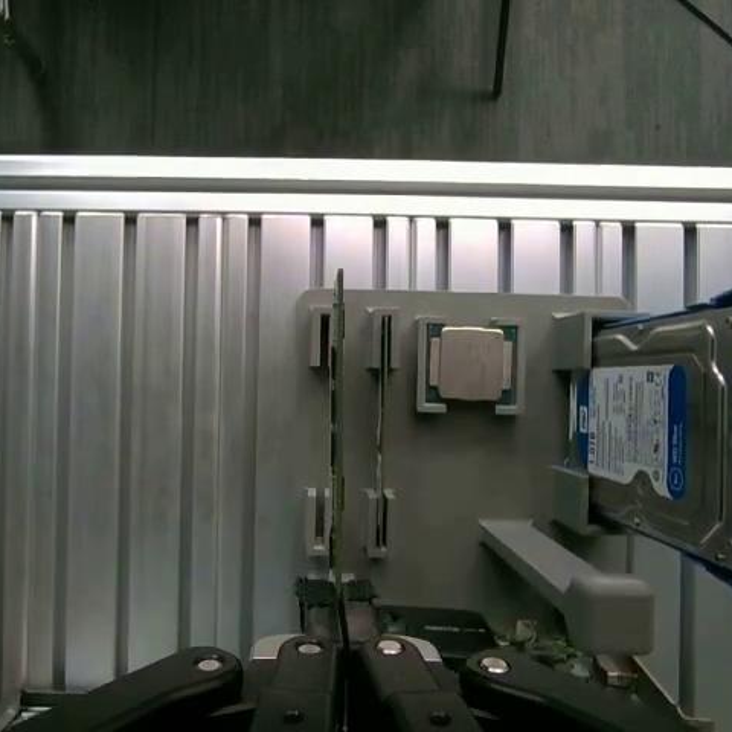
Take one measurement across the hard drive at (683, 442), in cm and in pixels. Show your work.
Actual span ≈ 10.3 cm
Endpoints: (683, 311), (683, 551)
Span in the image = 551 − 311 = 240 px
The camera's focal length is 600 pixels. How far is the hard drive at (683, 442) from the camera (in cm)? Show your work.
Depth = focal length × actual span ÷ span in the image = 600 × 10.3 ÷ 240 = 25.8 cm
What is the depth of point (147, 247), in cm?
38.2
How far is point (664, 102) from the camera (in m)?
1.255
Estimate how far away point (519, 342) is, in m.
0.361
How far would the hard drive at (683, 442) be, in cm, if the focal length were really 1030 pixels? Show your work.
Depth = focal length × actual span ÷ span in the image = 1030 × 10.3 ÷ 240 = 44.2 cm
